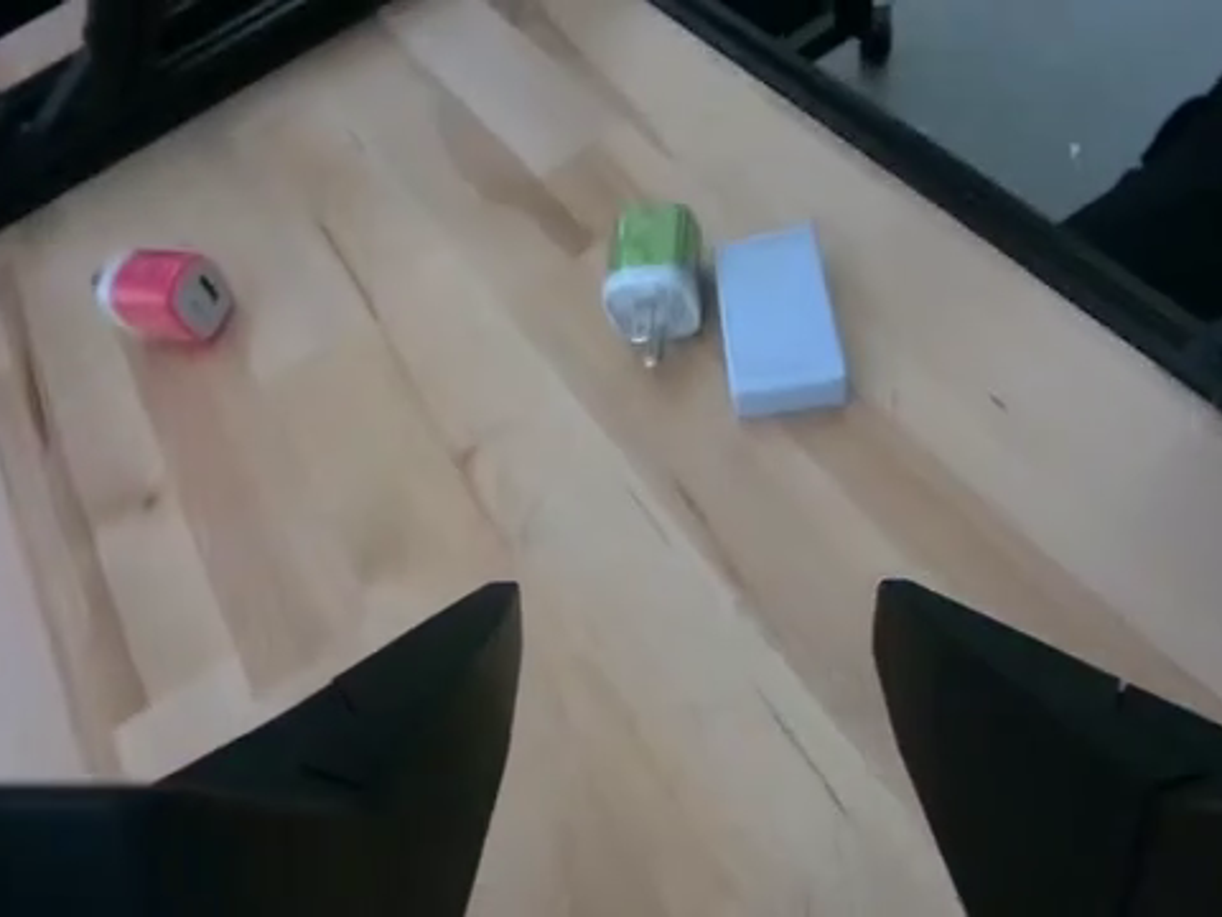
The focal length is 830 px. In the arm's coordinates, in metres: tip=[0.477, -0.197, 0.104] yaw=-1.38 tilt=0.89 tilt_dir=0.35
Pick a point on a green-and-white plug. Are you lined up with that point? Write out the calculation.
Green-and-white plug: at (653, 268)
Spot straight below the gripper: (762, 767)
Gap right in the picture ~ -0.019 m
Gap up in the picture ~ 0.139 m
Picture right, in the arm's axes = (cos(yaw), sin(yaw)) = (cos(-1.38), sin(-1.38)) = (0.190, -0.982)
Picture up, in the arm's axes = (-sin(yaw), cos(yaw)) = (0.982, 0.190)
Move = gap right * picture right + gap up * picture up = -0.019 * (0.190, -0.982) + 0.139 * (0.982, 0.190) = (0.133, 0.045) m
Target = tip + move = (0.477, -0.197) + (0.133, 0.045) = (0.610, -0.152) m
Length of the move = sqrt(0.133**2 + 0.045**2) = 0.140 m
Lined up (within 0.02 m)? 0.140 >= 0.02, so no
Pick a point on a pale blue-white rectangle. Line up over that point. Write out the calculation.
Pale blue-white rectangle: at (780, 319)
Spot straight below the gripper: (762, 767)
Gap right in the picture ~ 0.017 m
Gap up in the picture ~ 0.125 m
Picture right, in the arm's axes = (cos(yaw), sin(yaw)) = (cos(-1.38), sin(-1.38)) = (0.190, -0.982)
Picture up, in the arm's axes = (-sin(yaw), cos(yaw)) = (0.982, 0.190)
Move = gap right * picture right + gap up * picture up = 0.017 * (0.190, -0.982) + 0.125 * (0.982, 0.190) = (0.126, 0.007) m
Target = tip + move = (0.477, -0.197) + (0.126, 0.007) = (0.603, -0.190) m
Length of the move = sqrt(0.126**2 + 0.007**2) = 0.126 m
Lined up already (within 0.02 m)? 0.126 >= 0.02, so no
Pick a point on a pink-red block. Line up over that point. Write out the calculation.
Pink-red block: at (164, 294)
Spot straight below the gripper: (762, 767)
Gap right in the picture ~ -0.198 m
Gap up in the picture ~ 0.165 m
Picture right, in the arm's axes = (cos(yaw), sin(yaw)) = (cos(-1.38), sin(-1.38)) = (0.190, -0.982)
Picture up, in the arm's axes = (-sin(yaw), cos(yaw)) = (0.982, 0.190)
Move = gap right * picture right + gap up * picture up = -0.198 * (0.190, -0.982) + 0.165 * (0.982, 0.190) = (0.124, 0.226) m
Target = tip + move = (0.477, -0.197) + (0.124, 0.226) = (0.601, 0.029) m
Length of the move = sqrt(0.124**2 + 0.226**2) = 0.258 m
Lined up already (within 0.02 m)? 0.258 >= 0.02, so no
